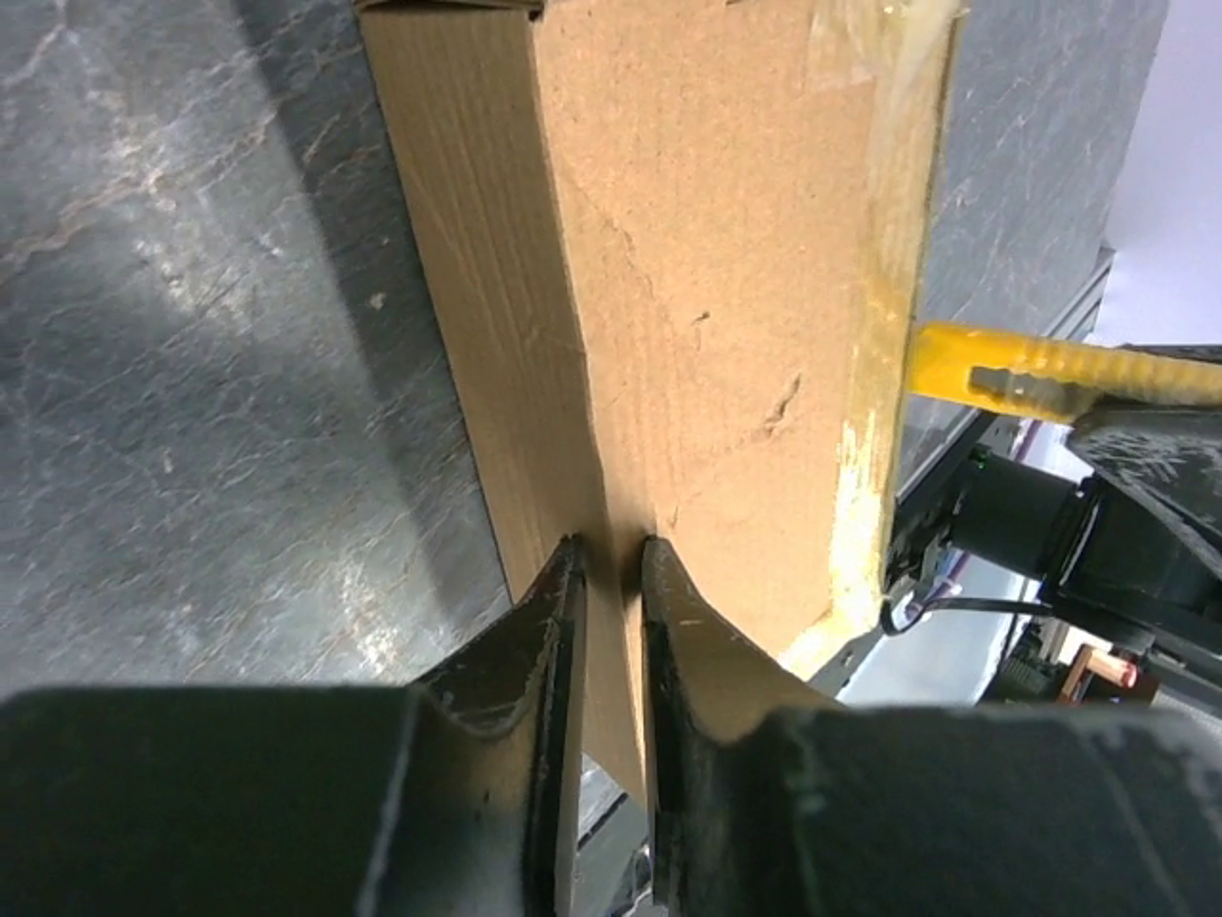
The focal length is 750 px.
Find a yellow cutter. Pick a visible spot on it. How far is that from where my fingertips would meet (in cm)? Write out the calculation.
Where the fingertips would meet: at (611, 558), depth ≈ 14.9 cm
Yellow cutter: at (990, 371), depth ≈ 17.1 cm
Forward = object depth - fingertip depth = 17.1 - 14.9 = 2.2 cm
Right of the fingertips ≈ 8.7 cm
Down from the fingertips ≈ -4.0 cm
Straight-line distance = √(forward² + right² + down²) = √(2.2² + 8.7² + (-4.0)²) = 9.8 cm
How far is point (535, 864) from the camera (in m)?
0.070
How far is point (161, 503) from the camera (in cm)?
12.0
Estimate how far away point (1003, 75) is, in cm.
31.5
